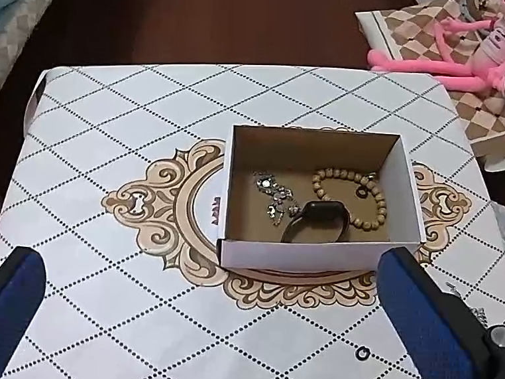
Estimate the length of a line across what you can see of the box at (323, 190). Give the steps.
Physical size ≈ 13.8 cm
Edge pixels: (320, 272), (326, 129)
Apparent size = √((326 - 320)² + (272 - 129)²) = 143 px
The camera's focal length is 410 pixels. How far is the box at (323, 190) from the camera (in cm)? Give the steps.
Depth = focal length · physical size / apparent size = 410 · 13.8 / 143 = 39.6 cm
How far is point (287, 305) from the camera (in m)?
0.349
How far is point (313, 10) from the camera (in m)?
1.389
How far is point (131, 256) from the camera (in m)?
0.382
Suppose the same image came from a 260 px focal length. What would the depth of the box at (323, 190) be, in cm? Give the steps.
Depth = focal length · physical size / apparent size = 260 · 13.8 / 143 = 25.1 cm
